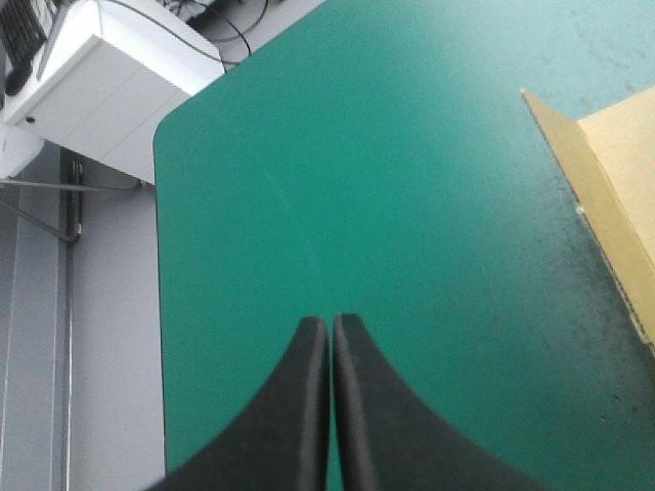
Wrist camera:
depth from camera for the box at x=614, y=174
Report lengths in cm. Just the number.

33.6

Could you check which is nearer to the camera, pixel x=211, y=105 or pixel x=409, y=438?

pixel x=409, y=438

distance pixel x=281, y=189 and the box at x=614, y=174
Report lengths in cm. Just the number.

28.1

